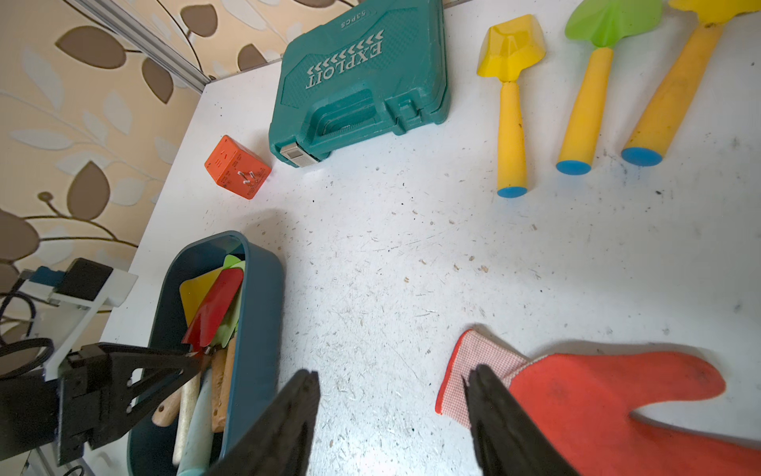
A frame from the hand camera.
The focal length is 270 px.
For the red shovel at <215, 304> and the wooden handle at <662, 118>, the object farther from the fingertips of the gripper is the red shovel.
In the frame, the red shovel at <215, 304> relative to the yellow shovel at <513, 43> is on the left.
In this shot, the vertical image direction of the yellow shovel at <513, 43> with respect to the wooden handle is up.
